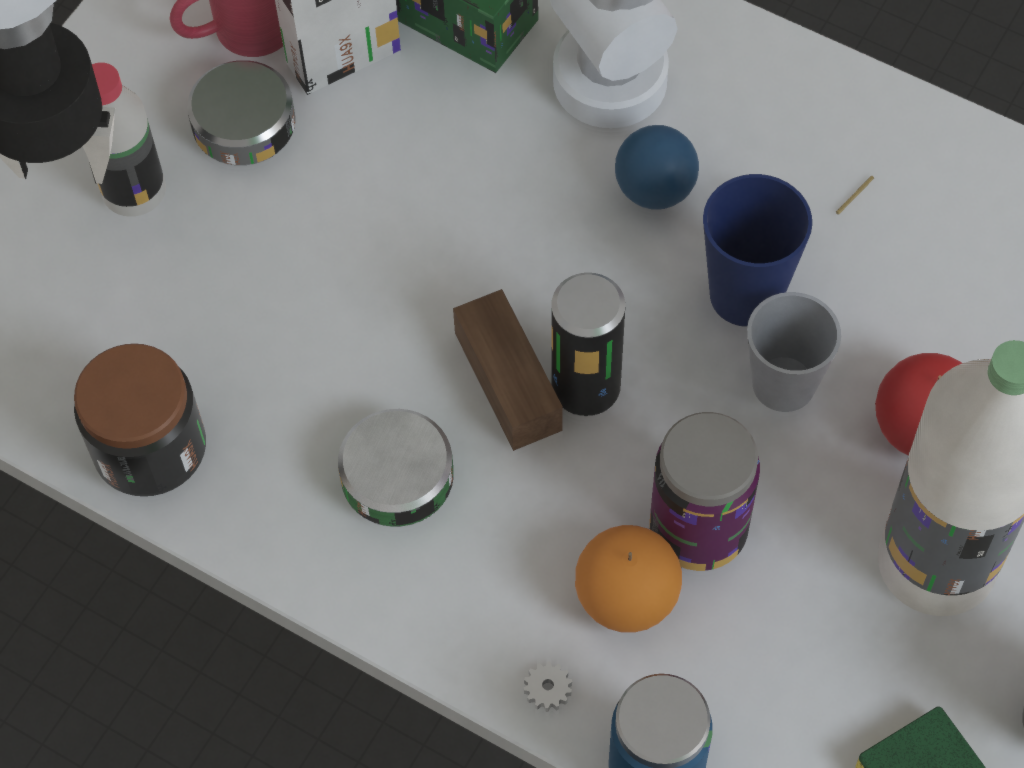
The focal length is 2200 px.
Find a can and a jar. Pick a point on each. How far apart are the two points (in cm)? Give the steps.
Can: at (587, 343), depth ≈ 157.0 cm
Jar: at (660, 725), depth ≈ 145.2 cm
Gap in the image plane ≈ 25.8 cm
Depth gap = 157.0 − 145.2 = 11.8 cm
Distance = √(gap in the image plane² + depth gap²) = √(25.8² + 11.8²) = 28.4 cm
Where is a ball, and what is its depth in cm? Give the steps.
Pixel: (656, 167)
Edge pixels: (657, 125), (657, 209)
Apparent size = 209 − 125 = 84 px
Real size ≈ 6.6 cm
Distance = focal length × real size ÷ apparent size = 2200 × 6.6 ÷ 84 = 172.9 cm
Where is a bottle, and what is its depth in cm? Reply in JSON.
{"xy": [131, 150], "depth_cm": 169.1}
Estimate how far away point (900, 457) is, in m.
1.658
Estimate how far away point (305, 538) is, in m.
1.635
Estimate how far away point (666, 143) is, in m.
1.713
